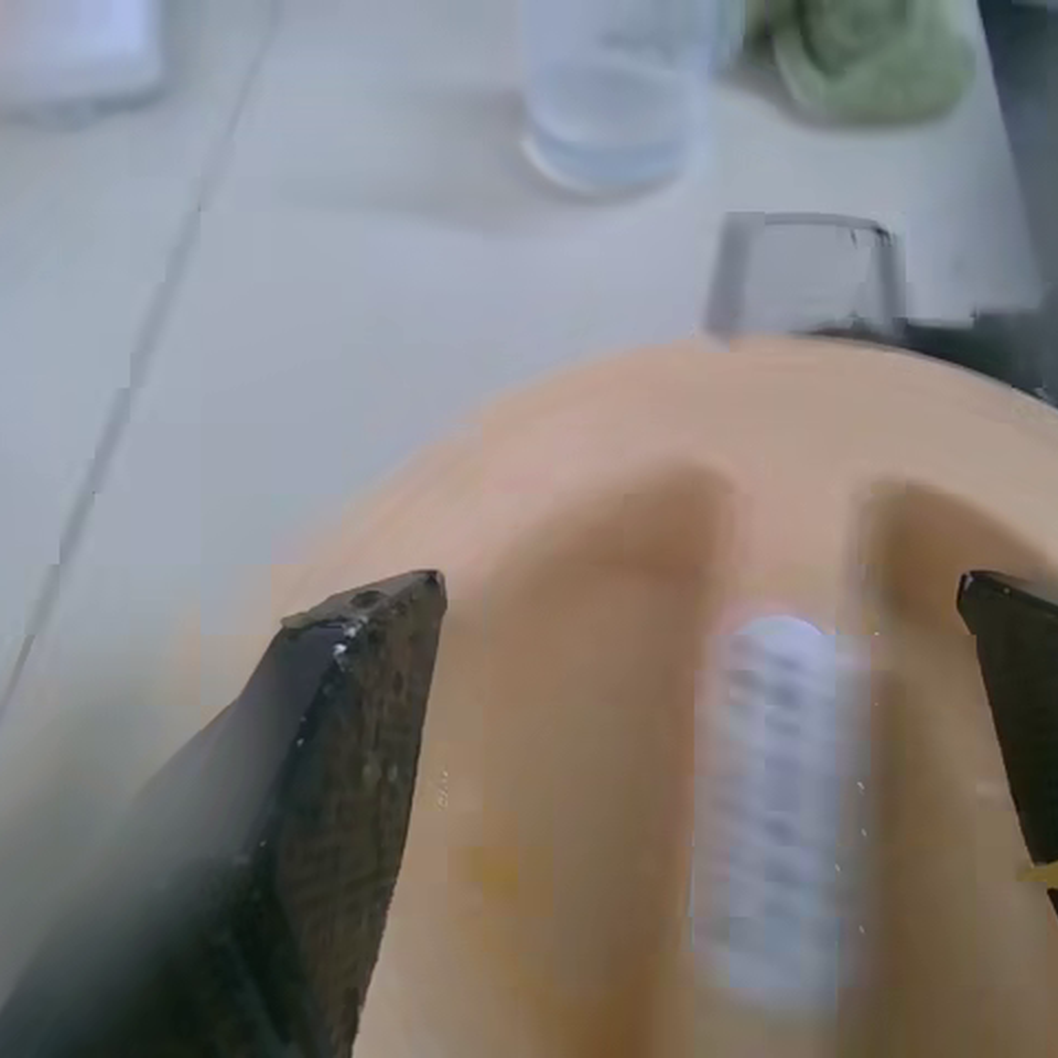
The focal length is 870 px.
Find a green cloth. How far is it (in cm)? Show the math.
Position in the image: (856, 60)
Opposite edges: (776, 61), (973, 61)
Size in the image = 973 - 776 = 197 px
Real size ~ 9.9 cm
Distance from the camera = focal length * real size / size in the image = 870 * 9.9 / 197 = 43.7 cm
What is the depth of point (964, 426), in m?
0.126
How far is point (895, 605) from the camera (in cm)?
11.8
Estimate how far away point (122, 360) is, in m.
0.337
